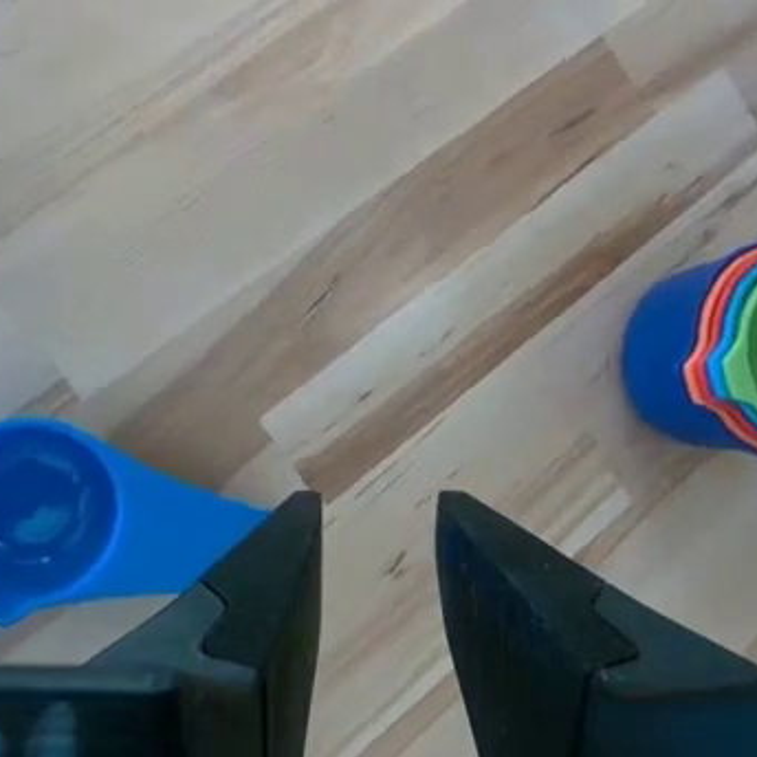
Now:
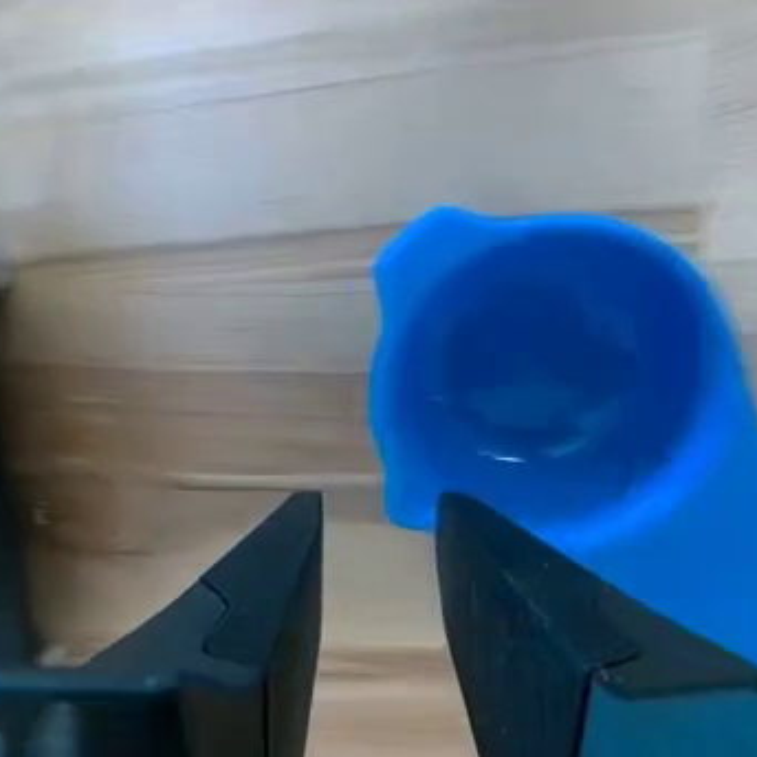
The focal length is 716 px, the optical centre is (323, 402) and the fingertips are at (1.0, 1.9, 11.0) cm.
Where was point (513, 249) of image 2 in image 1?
out of view
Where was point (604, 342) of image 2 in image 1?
[54, 473]
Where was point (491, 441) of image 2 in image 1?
[34, 556]
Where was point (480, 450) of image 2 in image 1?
[29, 564]
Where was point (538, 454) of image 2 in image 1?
[58, 549]
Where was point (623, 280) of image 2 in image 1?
[28, 444]
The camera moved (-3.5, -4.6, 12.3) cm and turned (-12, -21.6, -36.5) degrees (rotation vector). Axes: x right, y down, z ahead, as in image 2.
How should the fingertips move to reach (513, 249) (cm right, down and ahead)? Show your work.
Match in image 1: out of view, so can't triangulate
Depth by eye ≈ 11.7 cm
Right of the camera = (x − centre x) × depth / focal length = (513 − 323) × 11.7 / 716 = 3.1 cm
Down from the camera = (y − centre y) × depth / focal length = (249 − 402) × 11.7 / 716 = -2.5 cm
From the fingertips = (right, down, depth) − fingertips = (3.1, -2.5, 11.7) − (1.0, 1.9, 11.0) = (2.1, -4.4, 0.7) cm
Between the fingers? no
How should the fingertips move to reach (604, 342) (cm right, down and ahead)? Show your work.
Match in image 1: (54, 473)
Lens distortion: small
With the camera's turn undone = (54, 473) rotated by (12, 21.6, 36.5) degrees = (373, 246)
Disparity in x = 373 − 604 = -231 px
Pixels from centre = 373 − 323 = 50 px
Depth = (focal length × move right − pixels from centre × move ahead) / disparity = (716 × (-3.5) − 50 × 12.3) / (-231) = (-2506 − 615) / (-231) = -3121 / (-231) = 13.5 cm
Right of the camera = (x − centre x) × depth / focal length = (604 − 323) × 13.5 / 716 = 5.3 cm
Down from the camera = (y − centre y) × depth / focal length = (342 − 402) × 13.5 / 716 = -1.1 cm
From the fingertips = (right, down, depth) − fingertips = (5.3, -1.1, 13.5) − (1.0, 1.9, 11.0) = (4.3, -3.0, 2.5) cm
Between the fingers? no
